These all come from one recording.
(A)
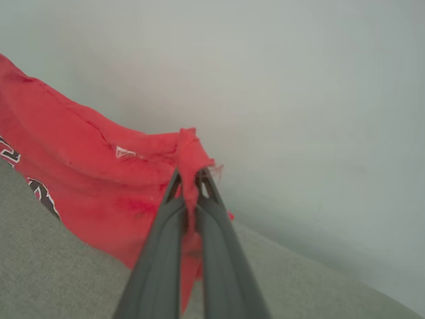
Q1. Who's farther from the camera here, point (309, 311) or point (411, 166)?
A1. point (411, 166)

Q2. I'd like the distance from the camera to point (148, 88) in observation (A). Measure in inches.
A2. 13.6in

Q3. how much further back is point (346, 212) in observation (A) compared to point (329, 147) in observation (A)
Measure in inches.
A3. 2.1in

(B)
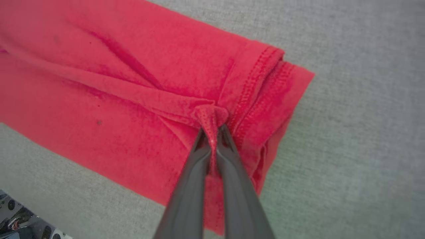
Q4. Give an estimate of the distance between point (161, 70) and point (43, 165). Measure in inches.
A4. 5.3in

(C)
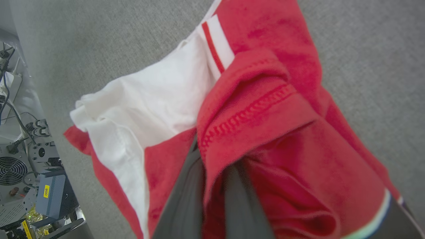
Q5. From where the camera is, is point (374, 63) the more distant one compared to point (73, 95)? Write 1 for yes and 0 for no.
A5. 0

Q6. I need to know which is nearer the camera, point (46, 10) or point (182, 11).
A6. point (182, 11)

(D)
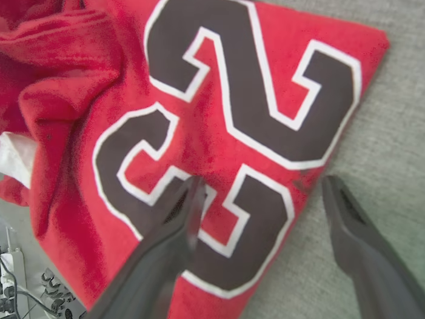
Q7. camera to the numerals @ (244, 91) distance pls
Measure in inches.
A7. 4.1in

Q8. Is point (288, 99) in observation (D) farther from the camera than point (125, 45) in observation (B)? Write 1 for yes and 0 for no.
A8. 0

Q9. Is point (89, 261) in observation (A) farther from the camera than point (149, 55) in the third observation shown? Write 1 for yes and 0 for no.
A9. 1

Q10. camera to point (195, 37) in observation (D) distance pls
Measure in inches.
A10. 4.4in

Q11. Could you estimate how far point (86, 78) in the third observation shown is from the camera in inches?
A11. 5.6in

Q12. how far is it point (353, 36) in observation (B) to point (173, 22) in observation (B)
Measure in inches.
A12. 5.0in

